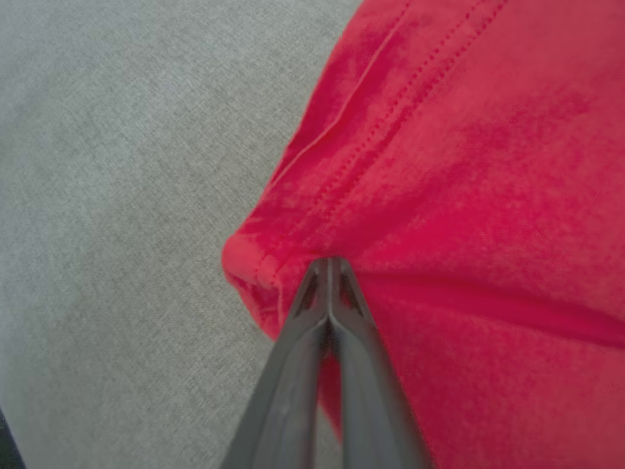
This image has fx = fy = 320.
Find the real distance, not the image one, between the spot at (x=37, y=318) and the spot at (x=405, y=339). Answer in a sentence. The distance separating the spot at (x=37, y=318) and the spot at (x=405, y=339) is roughly 0.164 m.
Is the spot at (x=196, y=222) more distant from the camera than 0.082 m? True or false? true
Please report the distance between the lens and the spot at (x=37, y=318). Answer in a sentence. In this image, the depth of the spot at (x=37, y=318) is roughly 0.153 m.
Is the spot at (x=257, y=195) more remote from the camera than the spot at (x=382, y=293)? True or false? true
